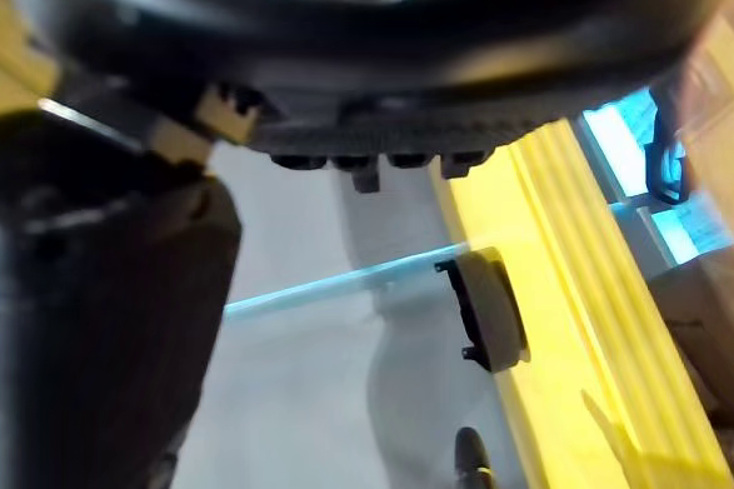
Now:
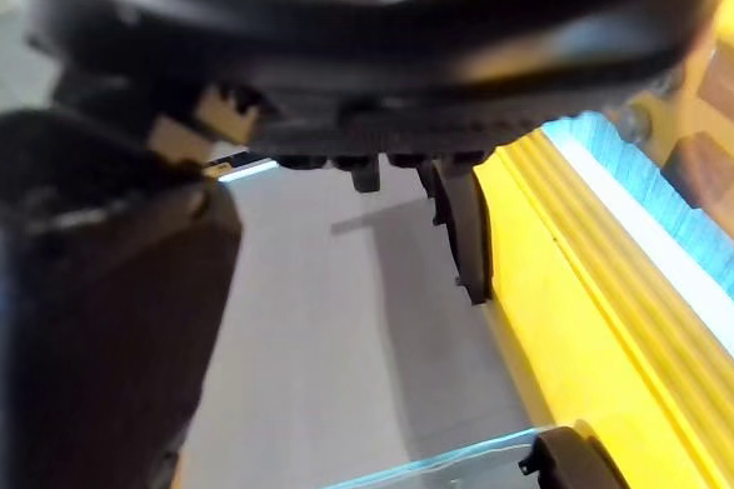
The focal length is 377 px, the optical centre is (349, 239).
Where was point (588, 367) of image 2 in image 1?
hidden
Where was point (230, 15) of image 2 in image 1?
on the gripper
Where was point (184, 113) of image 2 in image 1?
on the gripper
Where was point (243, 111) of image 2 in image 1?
on the gripper
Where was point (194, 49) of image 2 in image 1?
on the gripper
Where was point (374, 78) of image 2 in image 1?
on the gripper
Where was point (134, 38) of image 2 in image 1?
on the gripper
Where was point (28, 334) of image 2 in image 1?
on the gripper
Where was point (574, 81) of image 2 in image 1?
on the gripper
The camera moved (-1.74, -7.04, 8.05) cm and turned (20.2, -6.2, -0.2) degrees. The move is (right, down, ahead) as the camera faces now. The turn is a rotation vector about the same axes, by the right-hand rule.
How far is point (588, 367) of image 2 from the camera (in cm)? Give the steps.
In image 1: hidden, so can't triangulate
Estimated depth ~ 27.9 cm
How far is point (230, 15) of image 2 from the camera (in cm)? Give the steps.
In image 1: it moves with the camera, so can't triangulate
Estimated depth ~ 4.3 cm
